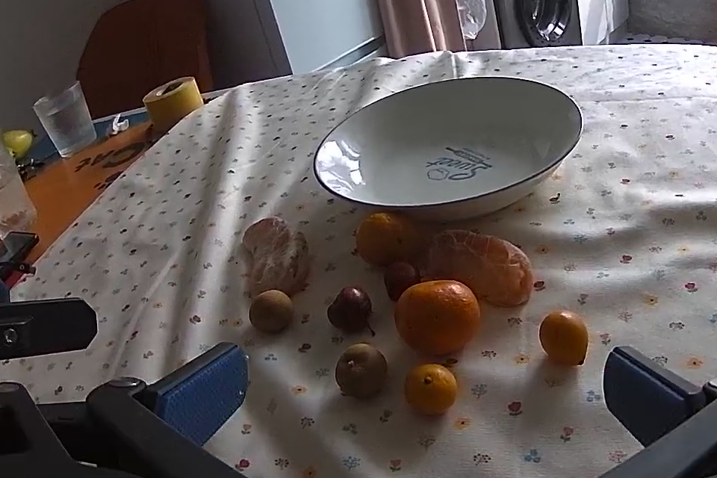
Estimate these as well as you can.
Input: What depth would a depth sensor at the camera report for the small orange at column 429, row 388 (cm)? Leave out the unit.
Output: 25.6
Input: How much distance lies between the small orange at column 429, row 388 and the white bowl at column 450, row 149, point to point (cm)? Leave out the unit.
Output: 25.6
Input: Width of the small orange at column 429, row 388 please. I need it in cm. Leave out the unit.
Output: 2.5
